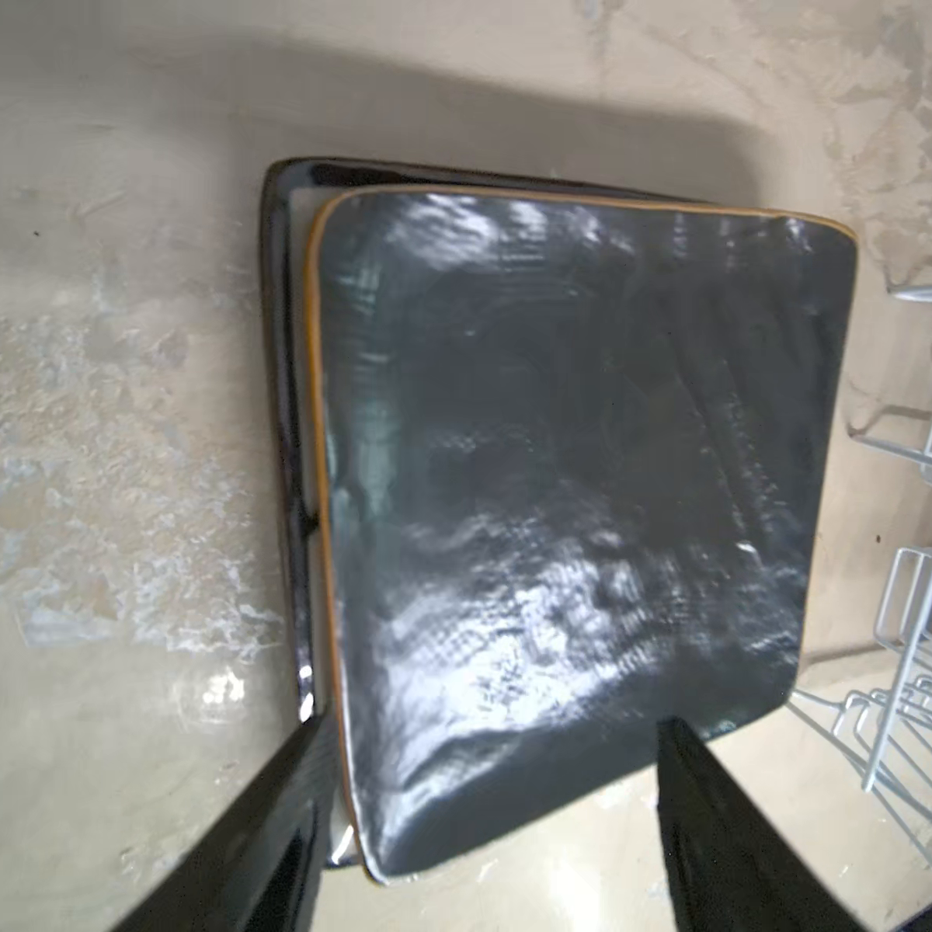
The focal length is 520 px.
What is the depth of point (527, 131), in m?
0.179
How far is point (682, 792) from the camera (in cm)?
8.5
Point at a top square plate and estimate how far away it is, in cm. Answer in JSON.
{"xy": [562, 499], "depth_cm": 17.1}
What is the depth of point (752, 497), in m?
0.209
